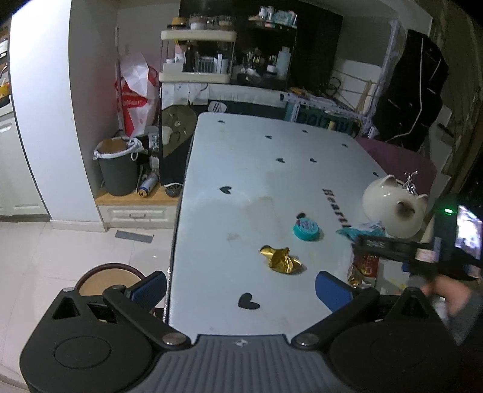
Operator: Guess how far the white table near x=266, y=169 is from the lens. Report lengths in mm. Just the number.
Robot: 568
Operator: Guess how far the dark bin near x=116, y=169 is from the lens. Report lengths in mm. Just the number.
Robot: 1018
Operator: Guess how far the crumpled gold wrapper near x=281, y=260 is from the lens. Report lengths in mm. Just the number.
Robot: 351
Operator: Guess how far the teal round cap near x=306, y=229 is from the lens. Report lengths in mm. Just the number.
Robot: 406
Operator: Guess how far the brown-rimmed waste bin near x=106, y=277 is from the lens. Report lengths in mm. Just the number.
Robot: 568
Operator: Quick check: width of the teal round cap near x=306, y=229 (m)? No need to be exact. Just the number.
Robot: 0.05
